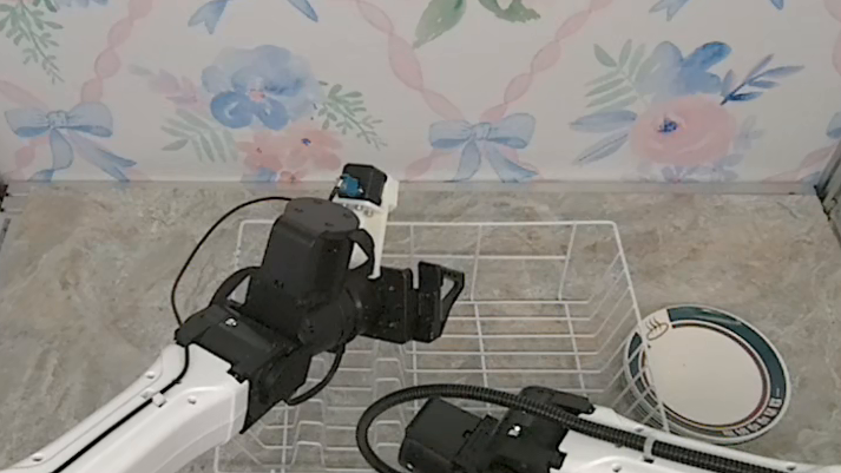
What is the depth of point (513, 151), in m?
1.231
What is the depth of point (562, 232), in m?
1.187
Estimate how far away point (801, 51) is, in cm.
109.8
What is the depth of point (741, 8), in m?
1.052
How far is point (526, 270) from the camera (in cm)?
114.2
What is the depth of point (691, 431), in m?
0.948
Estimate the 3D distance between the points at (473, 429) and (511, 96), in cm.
60.6
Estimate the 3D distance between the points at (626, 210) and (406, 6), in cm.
42.0
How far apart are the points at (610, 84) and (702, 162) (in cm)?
20.8
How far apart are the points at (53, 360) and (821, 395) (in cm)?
90.5
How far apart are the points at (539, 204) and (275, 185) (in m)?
0.372
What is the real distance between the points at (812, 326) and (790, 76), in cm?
31.8
